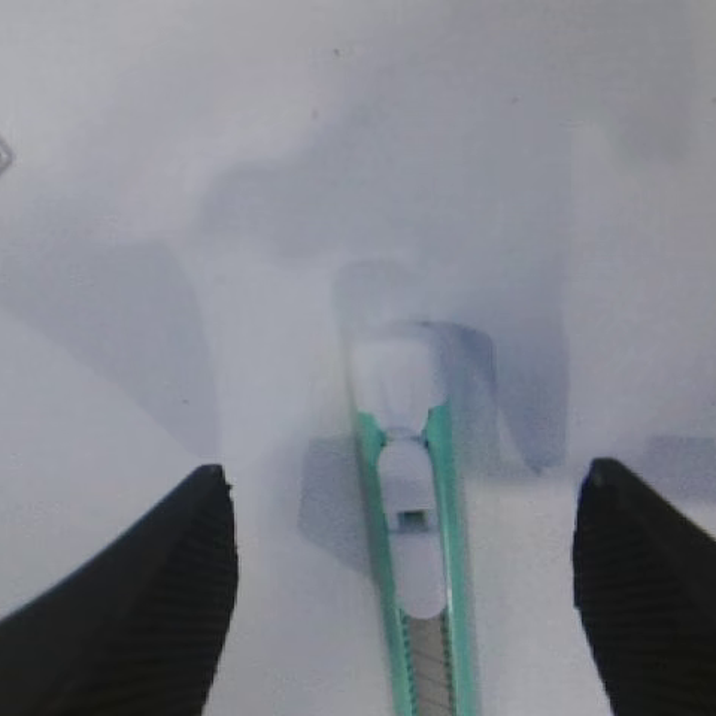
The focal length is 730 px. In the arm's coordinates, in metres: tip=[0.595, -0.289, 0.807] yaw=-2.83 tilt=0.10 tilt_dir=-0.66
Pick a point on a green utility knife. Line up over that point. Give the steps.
Green utility knife: pixel (412, 521)
Spot straight below the gripper: (399, 483)
Gap right in the picture ~ 0.002 m
Gap up in the picture ~ -0.008 m
Picture right, in the arm's axes = (cos(yaw), sin(yaw)) = (cos(-2.83), sin(-2.83)) = (-0.952, -0.307)
Picture up, in the arm's axes = (-sin(yaw), cos(yaw)) = (0.307, -0.952)
Move = gap right * picture right + gap up * picture up = 0.002 * (-0.952, -0.307) + (-0.008) * (0.307, -0.952) = (-0.004, 0.007) m
New position = tip + move = (0.595, -0.289) + (-0.004, 0.007) = (0.591, -0.282) m
Length of the move = sqrt((-0.004)**2 + 0.007**2) = 0.008 m
Lined up before moving (within 0.02 m)? 0.008 < 0.02, so yes
